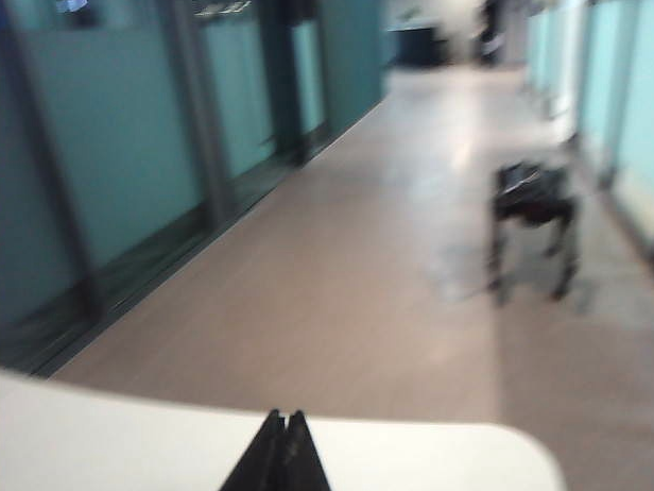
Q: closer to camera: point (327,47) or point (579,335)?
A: Point (579,335)
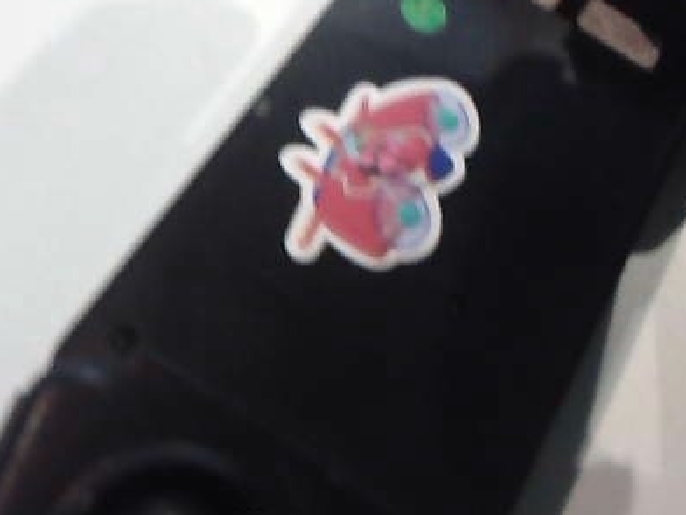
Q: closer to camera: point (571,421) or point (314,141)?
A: Point (314,141)
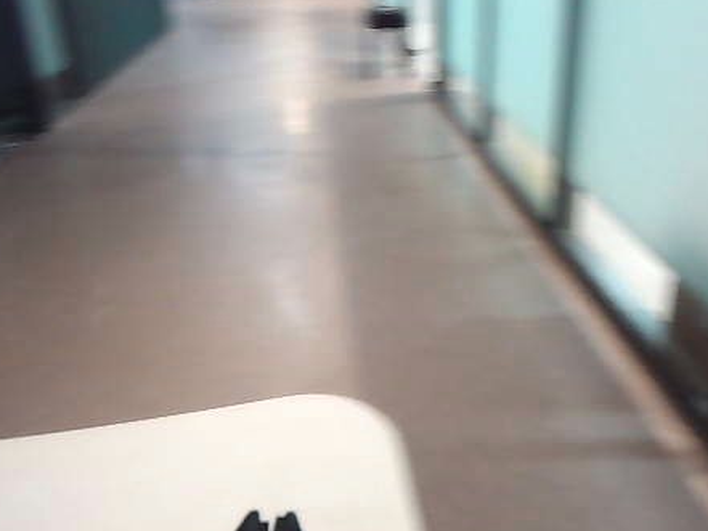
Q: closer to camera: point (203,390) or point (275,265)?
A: Point (203,390)
